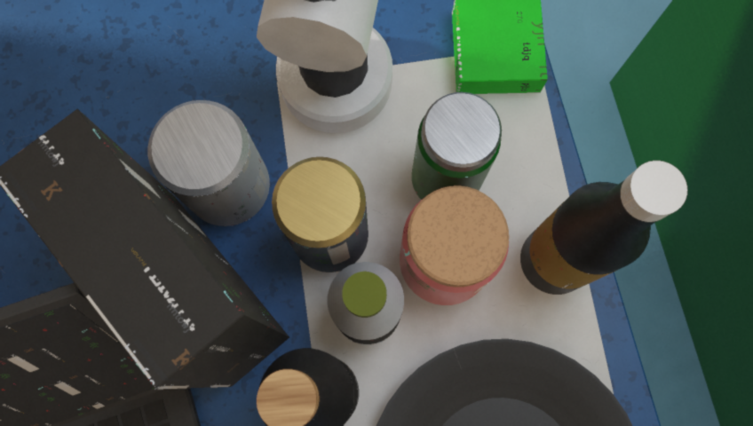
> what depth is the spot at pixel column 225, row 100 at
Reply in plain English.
Maybe 0.640 m.
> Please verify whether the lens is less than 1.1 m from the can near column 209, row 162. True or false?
true
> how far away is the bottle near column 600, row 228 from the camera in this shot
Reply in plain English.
0.434 m, roughly.
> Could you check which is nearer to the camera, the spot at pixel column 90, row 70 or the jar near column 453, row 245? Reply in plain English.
the jar near column 453, row 245
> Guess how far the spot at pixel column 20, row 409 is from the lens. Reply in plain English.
It's roughly 0.514 m from the lens.
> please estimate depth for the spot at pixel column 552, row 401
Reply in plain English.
That's 0.570 m.
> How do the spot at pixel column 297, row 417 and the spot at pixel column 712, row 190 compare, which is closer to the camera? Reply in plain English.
The spot at pixel column 297, row 417 is closer to the camera.
